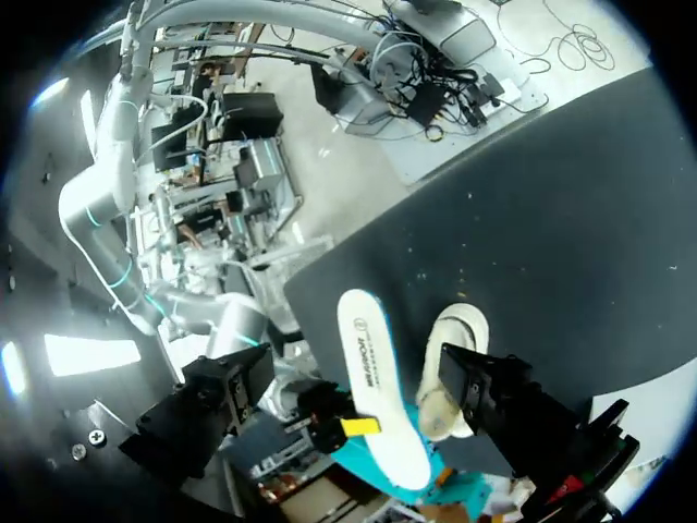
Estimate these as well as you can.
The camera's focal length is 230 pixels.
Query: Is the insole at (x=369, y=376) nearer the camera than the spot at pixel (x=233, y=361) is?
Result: no
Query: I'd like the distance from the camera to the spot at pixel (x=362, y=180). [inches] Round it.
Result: 51
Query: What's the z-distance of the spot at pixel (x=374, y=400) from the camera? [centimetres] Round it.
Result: 20
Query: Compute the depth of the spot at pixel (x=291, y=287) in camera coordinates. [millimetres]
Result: 716
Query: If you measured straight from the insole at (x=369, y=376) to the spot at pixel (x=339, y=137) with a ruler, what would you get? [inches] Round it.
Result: 58
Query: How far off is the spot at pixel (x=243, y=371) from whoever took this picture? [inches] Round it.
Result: 3
